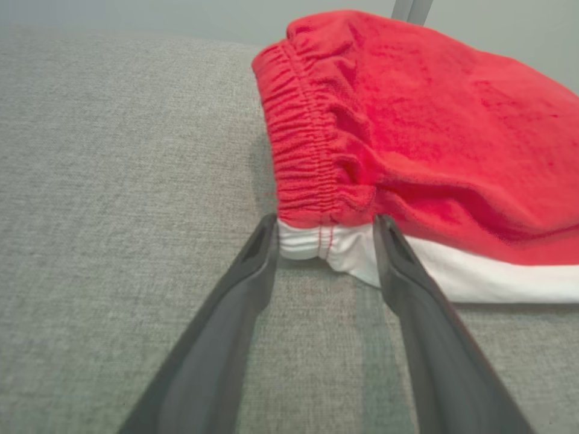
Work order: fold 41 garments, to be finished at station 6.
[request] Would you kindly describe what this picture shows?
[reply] A two-fingered gripper is positioned at the gathered edge of a red and white piece of clothing lying on a grey fabric-like surface.
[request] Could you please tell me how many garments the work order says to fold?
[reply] 41 garments
[request] What is the depth value of the garment at x=475, y=150, in inches? Use a full sentence.
[reply] From the viewpoint of this photo, the garment at x=475, y=150 is 4in away.
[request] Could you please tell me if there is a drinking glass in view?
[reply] No, there is no drinking glass in view.
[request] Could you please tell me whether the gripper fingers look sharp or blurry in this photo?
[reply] Somewhat blurry
